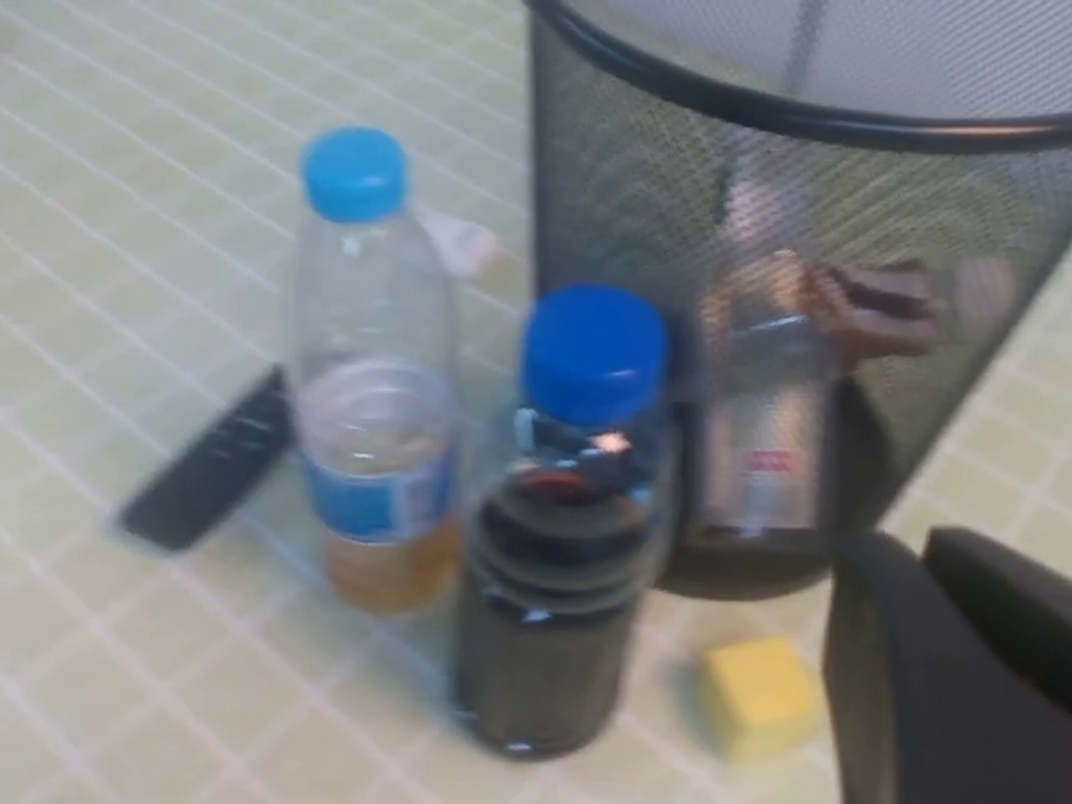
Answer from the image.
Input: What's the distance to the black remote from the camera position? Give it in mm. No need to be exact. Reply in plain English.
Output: Seen from the camera, the black remote lies at a depth of 489 millimetres.
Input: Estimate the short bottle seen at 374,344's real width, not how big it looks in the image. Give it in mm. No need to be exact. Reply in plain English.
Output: A gripper closing on the short bottle seen at 374,344 needs an opening of about 59 millimetres.
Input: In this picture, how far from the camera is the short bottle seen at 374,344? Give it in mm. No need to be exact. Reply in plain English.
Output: Looking through the camera, the short bottle seen at 374,344 is about 341 millimetres away.
